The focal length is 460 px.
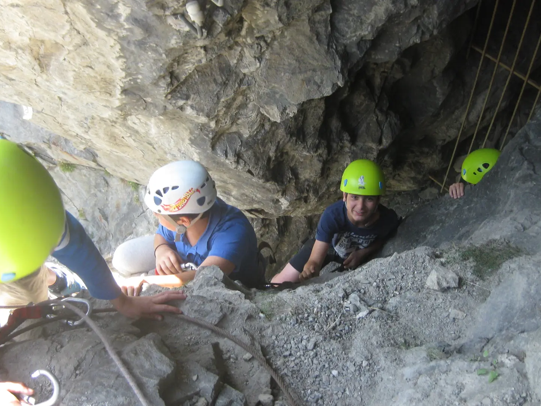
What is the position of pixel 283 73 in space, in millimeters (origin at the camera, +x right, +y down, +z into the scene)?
(104, -1075, 3813)

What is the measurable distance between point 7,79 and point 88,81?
112cm

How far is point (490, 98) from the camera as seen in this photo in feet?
18.7

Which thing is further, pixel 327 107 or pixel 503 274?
pixel 327 107

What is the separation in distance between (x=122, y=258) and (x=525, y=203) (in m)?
3.74

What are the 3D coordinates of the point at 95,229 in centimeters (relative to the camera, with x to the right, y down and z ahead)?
(-325, 50, 842)

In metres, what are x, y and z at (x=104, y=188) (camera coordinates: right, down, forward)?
(-2.86, -0.24, 7.84)

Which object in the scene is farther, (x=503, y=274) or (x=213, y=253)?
(x=213, y=253)

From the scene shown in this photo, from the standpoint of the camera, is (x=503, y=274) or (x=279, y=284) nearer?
(x=503, y=274)

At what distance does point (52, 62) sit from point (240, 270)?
2.31m

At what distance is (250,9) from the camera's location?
10.6ft

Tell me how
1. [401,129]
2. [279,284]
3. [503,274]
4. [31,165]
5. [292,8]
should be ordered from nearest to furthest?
1. [31,165]
2. [503,274]
3. [292,8]
4. [279,284]
5. [401,129]

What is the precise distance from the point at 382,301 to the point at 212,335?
3.41 feet

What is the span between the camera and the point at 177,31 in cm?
318

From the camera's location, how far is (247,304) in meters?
2.73

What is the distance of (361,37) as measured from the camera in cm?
373

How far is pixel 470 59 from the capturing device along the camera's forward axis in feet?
18.1

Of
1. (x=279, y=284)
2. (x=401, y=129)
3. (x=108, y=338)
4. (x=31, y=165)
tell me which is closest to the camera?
(x=31, y=165)

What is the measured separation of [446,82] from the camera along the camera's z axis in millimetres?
5397

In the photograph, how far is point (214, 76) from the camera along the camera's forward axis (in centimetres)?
383

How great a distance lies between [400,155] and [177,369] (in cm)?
520

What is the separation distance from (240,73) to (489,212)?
2520 millimetres

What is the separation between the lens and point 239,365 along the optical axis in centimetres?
233
